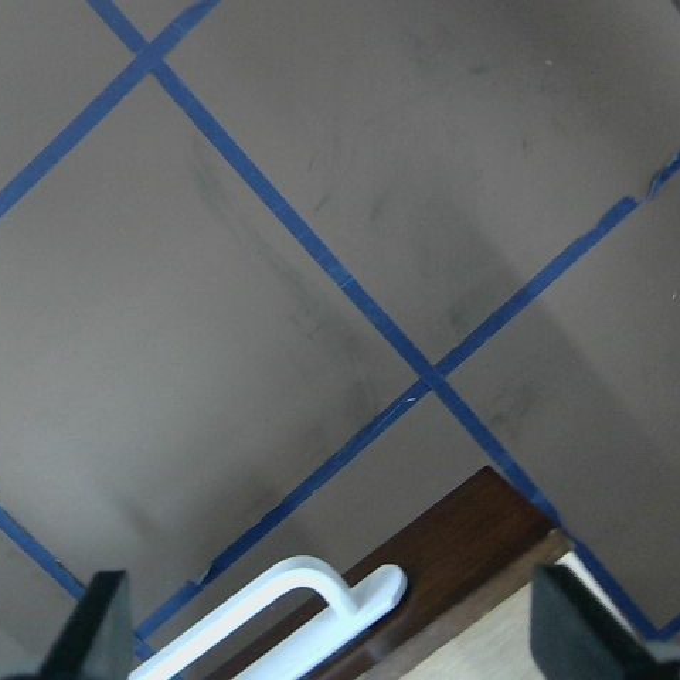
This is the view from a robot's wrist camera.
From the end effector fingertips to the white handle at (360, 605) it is 103 mm.
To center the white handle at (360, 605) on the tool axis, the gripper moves 20 mm to the right and 51 mm down.
